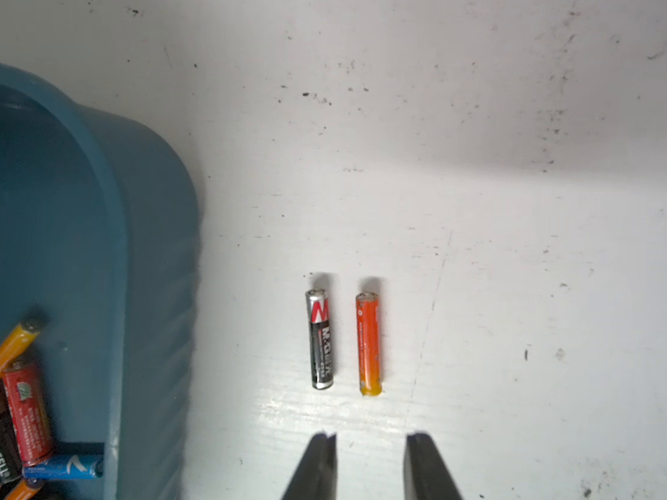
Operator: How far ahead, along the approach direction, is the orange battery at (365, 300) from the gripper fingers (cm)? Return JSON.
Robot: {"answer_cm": 8.2}
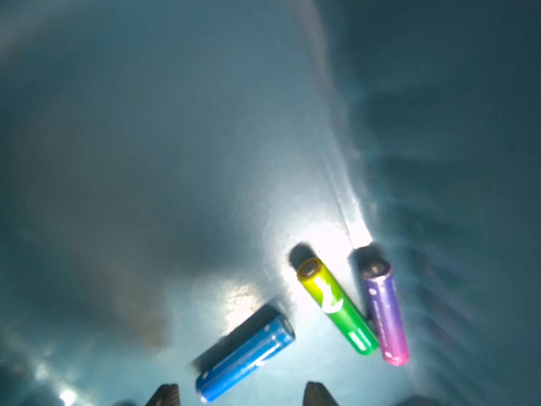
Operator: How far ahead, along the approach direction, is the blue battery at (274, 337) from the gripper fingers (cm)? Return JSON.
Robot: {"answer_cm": 1.4}
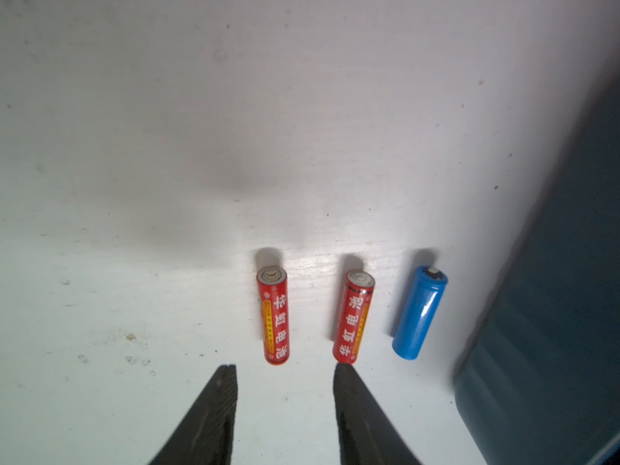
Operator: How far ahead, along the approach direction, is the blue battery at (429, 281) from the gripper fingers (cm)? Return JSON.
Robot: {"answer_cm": 3.4}
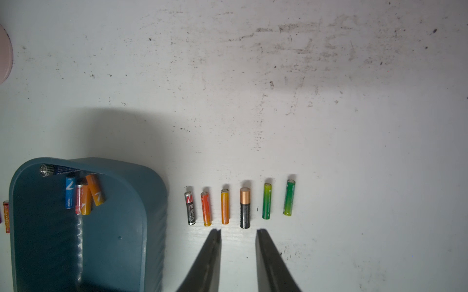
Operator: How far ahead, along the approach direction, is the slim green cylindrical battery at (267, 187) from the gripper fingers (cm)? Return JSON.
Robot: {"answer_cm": 10.4}
